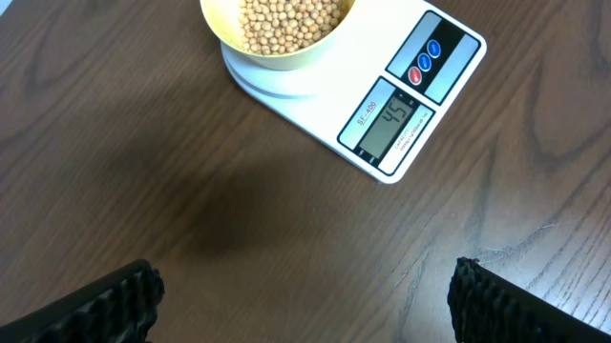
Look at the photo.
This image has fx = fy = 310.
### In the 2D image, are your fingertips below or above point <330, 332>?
above

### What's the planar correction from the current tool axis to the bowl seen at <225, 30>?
left by 6.2 centimeters, up by 6.6 centimeters

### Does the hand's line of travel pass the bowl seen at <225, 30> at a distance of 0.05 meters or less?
nope

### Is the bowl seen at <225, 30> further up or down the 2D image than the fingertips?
up

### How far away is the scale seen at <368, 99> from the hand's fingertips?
approx. 19.5 centimeters

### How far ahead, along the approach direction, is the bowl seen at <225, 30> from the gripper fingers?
approx. 18.9 centimeters

